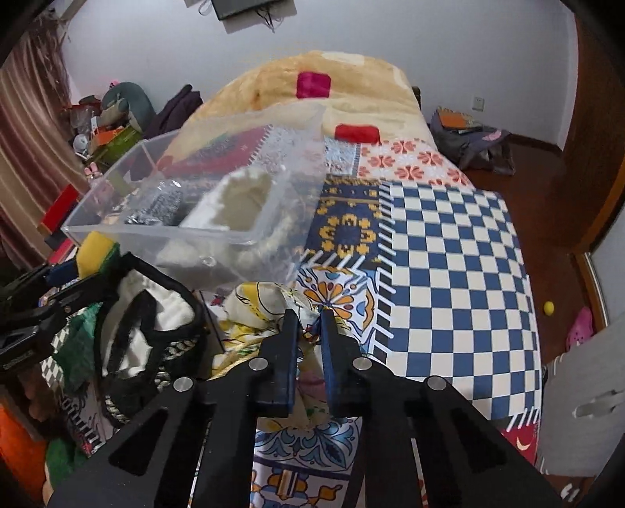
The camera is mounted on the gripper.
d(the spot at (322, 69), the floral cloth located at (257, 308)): 25 inches
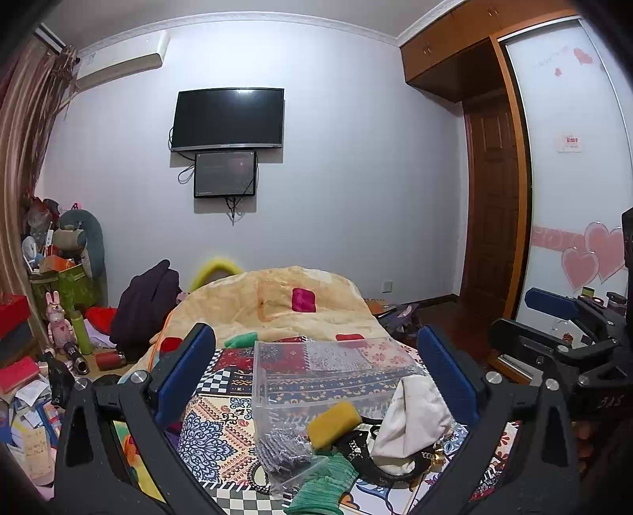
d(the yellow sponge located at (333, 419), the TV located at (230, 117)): 63 inches
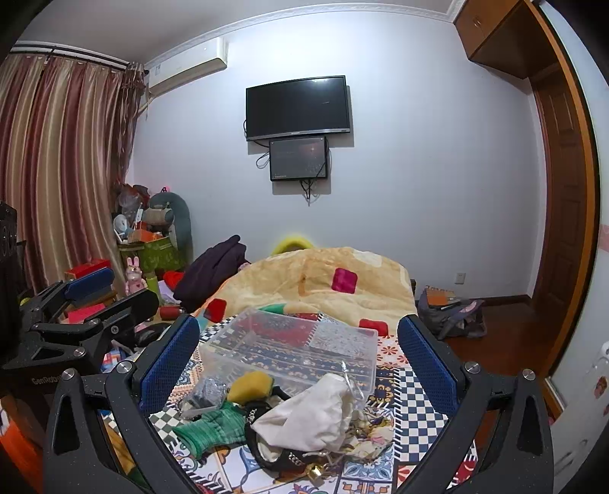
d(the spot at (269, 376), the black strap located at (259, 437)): 3 inches
